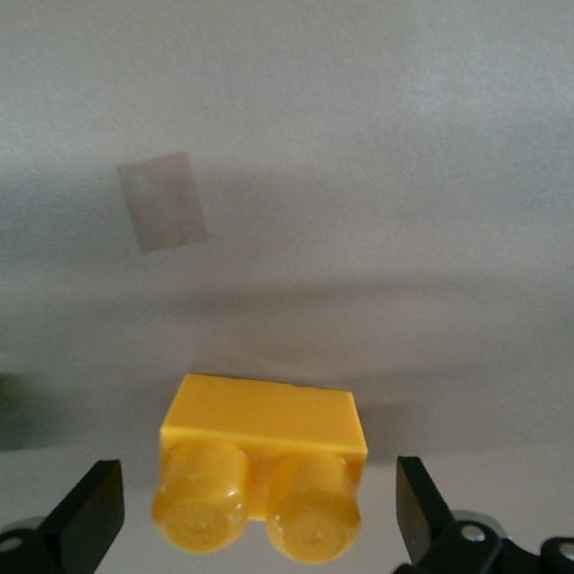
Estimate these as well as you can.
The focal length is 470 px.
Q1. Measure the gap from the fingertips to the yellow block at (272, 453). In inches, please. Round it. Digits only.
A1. 1

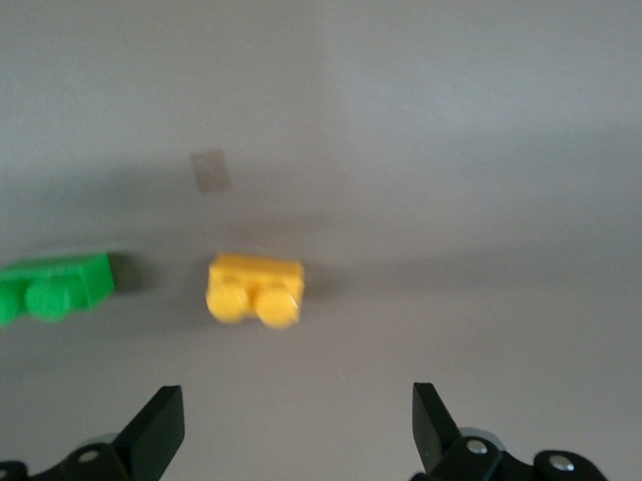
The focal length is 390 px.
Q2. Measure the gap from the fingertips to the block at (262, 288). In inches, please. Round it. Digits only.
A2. 4

